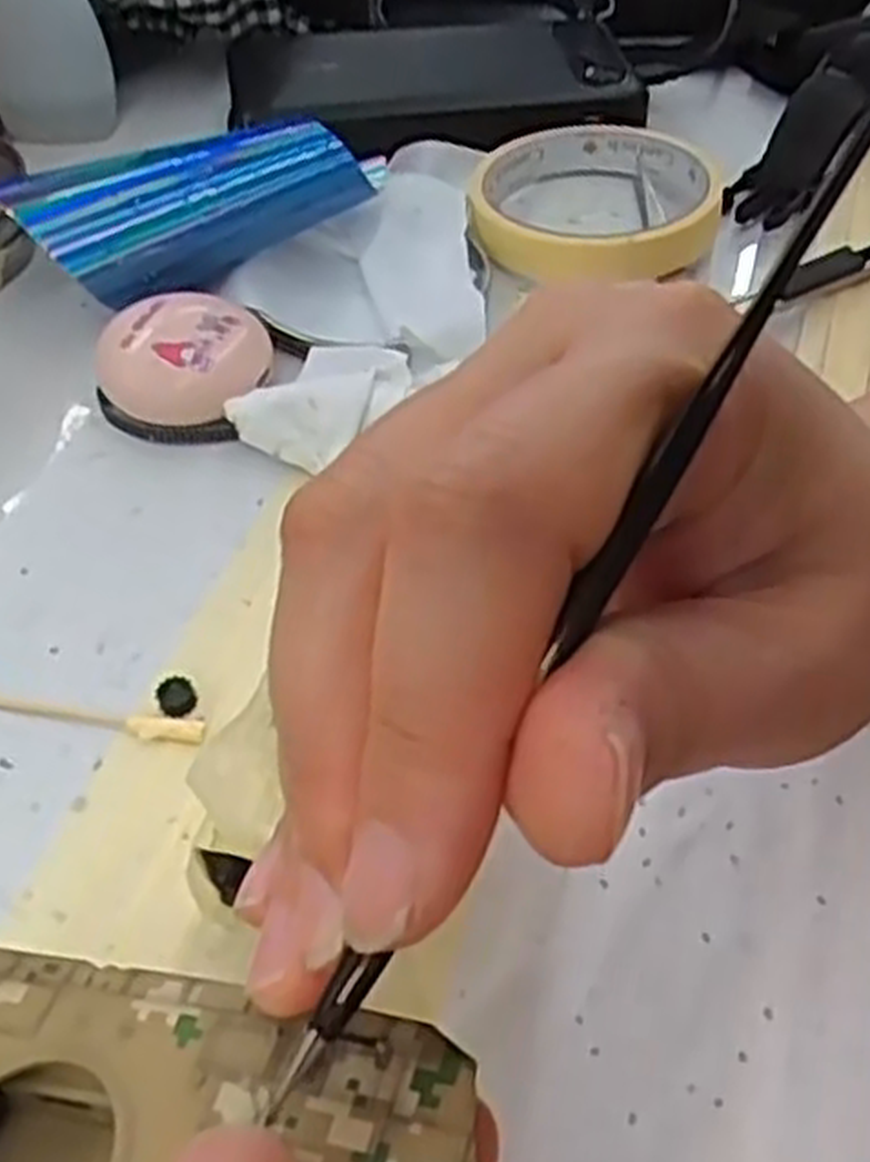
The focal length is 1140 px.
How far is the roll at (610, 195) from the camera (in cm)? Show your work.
Endpoints: (468, 209), (721, 200)
True size ≈ 8.9 cm
Size in the image = √((721 - 468)² + (209 - 200)²) = 253 px
Distance from the camera = focal length · true size / size in the image = 1140 · 8.9 / 253 = 40.1 cm
